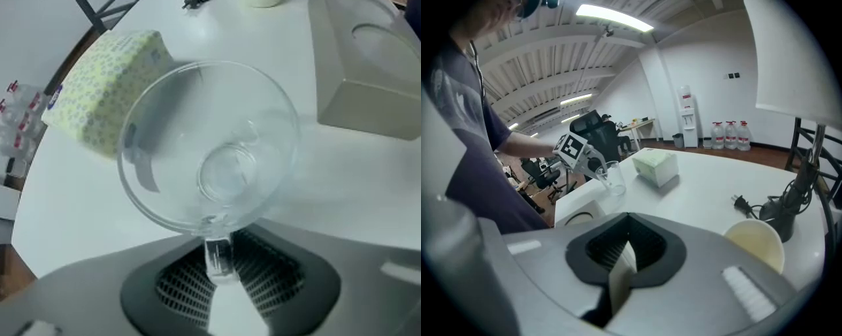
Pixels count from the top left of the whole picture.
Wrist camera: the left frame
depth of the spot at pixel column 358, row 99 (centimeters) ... 10.3
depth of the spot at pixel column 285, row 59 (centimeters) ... 18.6
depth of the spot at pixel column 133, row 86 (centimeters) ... 14.4
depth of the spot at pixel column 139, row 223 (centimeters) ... 16.8
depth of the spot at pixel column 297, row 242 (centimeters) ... 7.6
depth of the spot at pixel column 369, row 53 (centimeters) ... 9.1
